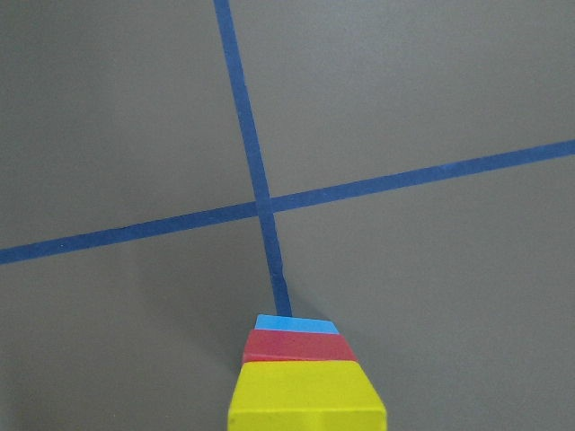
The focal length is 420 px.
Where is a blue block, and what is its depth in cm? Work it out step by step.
Location: (266, 322)
Edges: (256, 321), (335, 328)
Size in pixels = √((335 - 256)² + (328 - 321)²) = 79 px
Real size ≈ 4.8 cm
Distance = focal length × real size / size in pixels = 420 × 4.8 / 79 = 25.5 cm
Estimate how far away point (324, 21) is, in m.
0.284
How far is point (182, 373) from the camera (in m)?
0.275
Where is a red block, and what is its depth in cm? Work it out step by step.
Location: (266, 345)
Edges: (245, 346), (347, 345)
Size in pixels = √((347 - 245)² + (346 - 345)²) = 102 px
Real size ≈ 5.3 cm
Distance = focal length × real size / size in pixels = 420 × 5.3 / 102 = 21.8 cm
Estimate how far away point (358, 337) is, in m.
0.277
